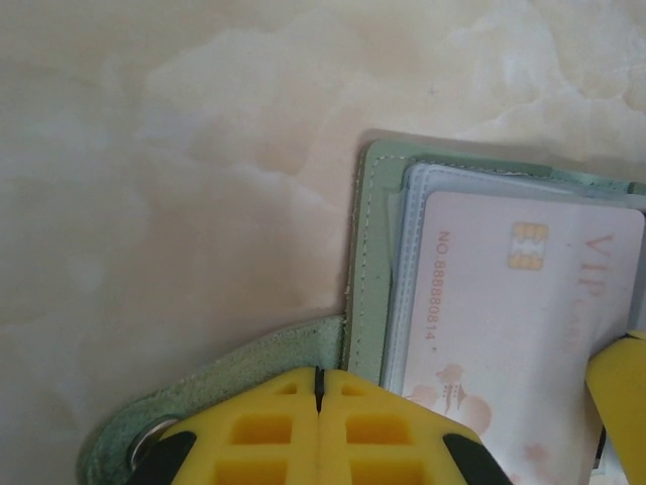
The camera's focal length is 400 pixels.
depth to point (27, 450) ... 2.8 inches
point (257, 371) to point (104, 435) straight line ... 1.3 inches
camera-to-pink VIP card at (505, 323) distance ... 3.9 inches
